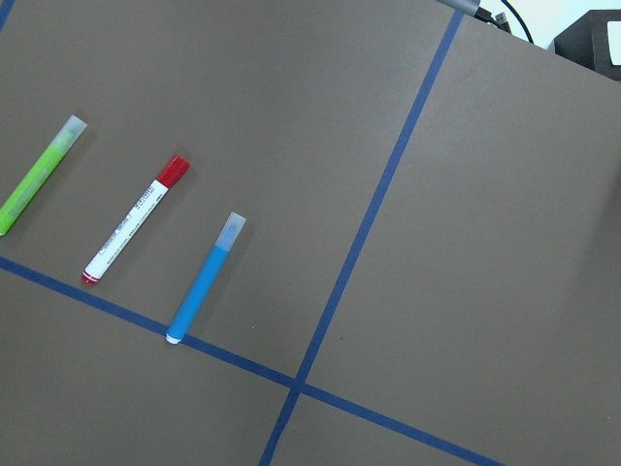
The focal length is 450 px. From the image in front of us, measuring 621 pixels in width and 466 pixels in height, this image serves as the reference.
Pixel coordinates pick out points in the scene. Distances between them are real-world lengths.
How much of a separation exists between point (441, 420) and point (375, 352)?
0.092 metres

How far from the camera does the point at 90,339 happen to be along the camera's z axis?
16.45 inches

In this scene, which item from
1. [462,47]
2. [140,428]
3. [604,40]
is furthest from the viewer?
[604,40]

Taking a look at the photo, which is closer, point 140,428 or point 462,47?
point 140,428

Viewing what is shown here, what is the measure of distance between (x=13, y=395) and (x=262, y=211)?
28.7cm

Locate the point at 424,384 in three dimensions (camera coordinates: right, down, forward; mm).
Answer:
(110, 149, 433)

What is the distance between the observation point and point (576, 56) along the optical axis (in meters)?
0.511

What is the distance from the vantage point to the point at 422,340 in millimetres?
434

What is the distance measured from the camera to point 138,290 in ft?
1.384

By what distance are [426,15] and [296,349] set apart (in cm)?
35.2

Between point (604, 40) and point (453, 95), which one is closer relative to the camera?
point (453, 95)

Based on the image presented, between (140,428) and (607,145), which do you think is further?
(607,145)

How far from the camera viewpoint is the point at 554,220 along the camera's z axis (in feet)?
1.458

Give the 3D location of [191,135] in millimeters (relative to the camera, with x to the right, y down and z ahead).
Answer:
(-114, -92, 430)

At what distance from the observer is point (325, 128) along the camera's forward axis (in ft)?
1.431

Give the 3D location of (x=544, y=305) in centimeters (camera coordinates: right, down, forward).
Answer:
(23.1, 7.3, 44.1)

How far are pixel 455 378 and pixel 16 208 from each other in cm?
44.3

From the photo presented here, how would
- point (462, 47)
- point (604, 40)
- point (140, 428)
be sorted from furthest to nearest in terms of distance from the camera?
point (604, 40), point (462, 47), point (140, 428)

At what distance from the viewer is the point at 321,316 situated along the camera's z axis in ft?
1.411

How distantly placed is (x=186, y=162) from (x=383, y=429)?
1.036 feet

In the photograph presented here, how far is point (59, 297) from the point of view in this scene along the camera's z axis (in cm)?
41.8

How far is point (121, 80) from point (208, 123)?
92 mm

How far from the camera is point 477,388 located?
0.435m
